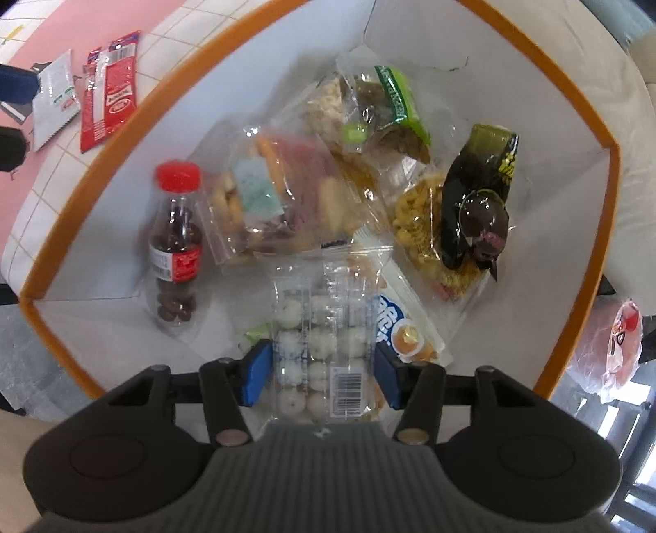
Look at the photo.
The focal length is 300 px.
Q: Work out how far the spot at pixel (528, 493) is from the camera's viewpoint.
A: Relative to the camera, the spot at pixel (528, 493) sits at a depth of 3.4 centimetres.
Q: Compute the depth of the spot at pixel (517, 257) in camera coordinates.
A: The distance from the camera to the spot at pixel (517, 257) is 19.5 centimetres.
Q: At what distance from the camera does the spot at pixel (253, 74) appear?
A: From the look of it, the spot at pixel (253, 74) is 13.8 centimetres from the camera.
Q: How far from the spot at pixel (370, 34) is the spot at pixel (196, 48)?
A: The segment joining the spot at pixel (196, 48) and the spot at pixel (370, 34) has a length of 15.8 centimetres.
